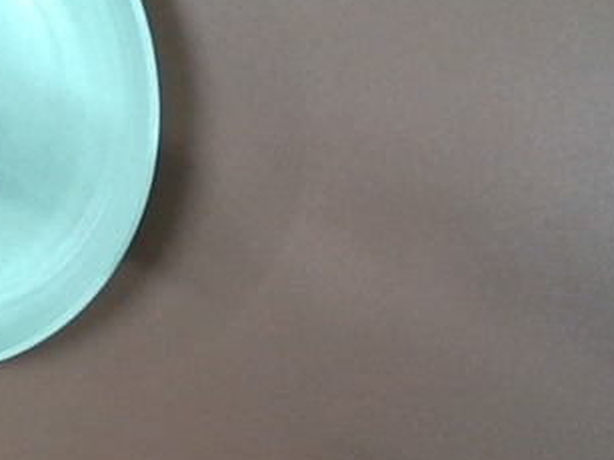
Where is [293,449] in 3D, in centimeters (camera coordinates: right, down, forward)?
(-0.6, 8.9, 30.8)

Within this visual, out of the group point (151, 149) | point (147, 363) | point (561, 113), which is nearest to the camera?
point (151, 149)

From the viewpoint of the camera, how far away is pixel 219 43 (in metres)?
0.27

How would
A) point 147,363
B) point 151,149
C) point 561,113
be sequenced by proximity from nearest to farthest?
point 151,149, point 561,113, point 147,363

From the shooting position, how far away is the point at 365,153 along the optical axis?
0.919 ft

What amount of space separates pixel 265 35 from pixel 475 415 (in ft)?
0.53

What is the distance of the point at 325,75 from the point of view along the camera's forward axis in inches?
10.82

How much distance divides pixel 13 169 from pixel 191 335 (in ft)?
0.29

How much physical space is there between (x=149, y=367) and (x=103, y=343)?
20 millimetres

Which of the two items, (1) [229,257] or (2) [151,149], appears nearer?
(2) [151,149]

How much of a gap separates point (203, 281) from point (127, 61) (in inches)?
3.29

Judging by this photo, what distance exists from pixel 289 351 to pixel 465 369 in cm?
6.8

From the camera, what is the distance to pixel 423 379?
0.982ft

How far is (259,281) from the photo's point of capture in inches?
11.48

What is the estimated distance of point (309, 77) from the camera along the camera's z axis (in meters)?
0.28

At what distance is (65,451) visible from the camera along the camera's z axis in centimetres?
31.1

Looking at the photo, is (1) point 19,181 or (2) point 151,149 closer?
(2) point 151,149

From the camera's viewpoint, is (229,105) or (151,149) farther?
(229,105)

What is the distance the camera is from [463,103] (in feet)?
0.91

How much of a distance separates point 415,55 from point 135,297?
0.13 meters

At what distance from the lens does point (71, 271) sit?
0.906 ft

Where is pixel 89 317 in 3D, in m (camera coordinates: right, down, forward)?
(-0.085, 0.034, 0.297)

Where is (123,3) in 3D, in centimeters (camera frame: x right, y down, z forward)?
(-5.8, -7.1, 25.1)
